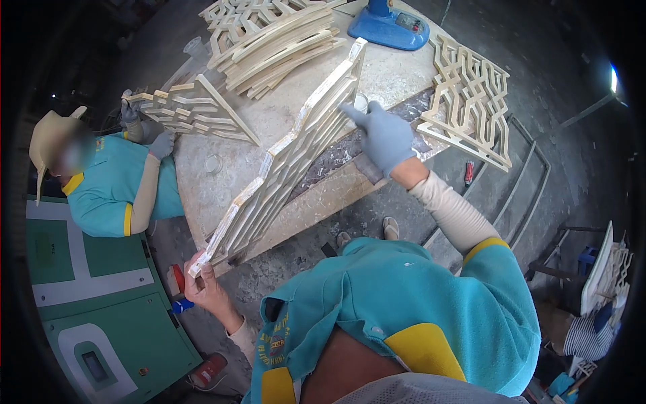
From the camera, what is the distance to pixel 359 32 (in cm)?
53.7

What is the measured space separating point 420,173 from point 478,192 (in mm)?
1331

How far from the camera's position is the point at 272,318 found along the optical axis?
0.27 metres

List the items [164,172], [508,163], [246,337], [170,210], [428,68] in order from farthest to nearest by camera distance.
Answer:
[170,210]
[164,172]
[428,68]
[508,163]
[246,337]

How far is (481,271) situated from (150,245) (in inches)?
99.69

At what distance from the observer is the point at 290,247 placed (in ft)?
4.75

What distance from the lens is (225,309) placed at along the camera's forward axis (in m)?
0.28

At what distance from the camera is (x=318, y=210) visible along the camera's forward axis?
0.55m

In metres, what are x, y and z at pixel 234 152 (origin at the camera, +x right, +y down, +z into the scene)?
(-0.308, -0.178, 0.621)

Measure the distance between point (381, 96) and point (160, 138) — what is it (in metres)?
0.75

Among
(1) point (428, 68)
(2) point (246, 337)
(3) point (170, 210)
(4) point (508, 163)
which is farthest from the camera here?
(3) point (170, 210)

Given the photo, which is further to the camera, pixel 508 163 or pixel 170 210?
pixel 170 210

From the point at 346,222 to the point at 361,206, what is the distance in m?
0.14

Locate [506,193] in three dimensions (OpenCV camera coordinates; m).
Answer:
(1.405, -0.094, 1.160)

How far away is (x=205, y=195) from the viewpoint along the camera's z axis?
632 millimetres

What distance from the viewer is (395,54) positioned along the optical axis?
545 mm

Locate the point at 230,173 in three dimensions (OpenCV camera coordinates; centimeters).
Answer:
(-31.8, -10.6, 61.9)

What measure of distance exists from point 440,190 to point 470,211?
0.07m

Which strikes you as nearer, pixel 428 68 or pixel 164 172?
pixel 428 68

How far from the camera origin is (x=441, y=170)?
1.30m

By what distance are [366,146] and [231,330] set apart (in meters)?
0.39

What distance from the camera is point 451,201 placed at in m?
0.28
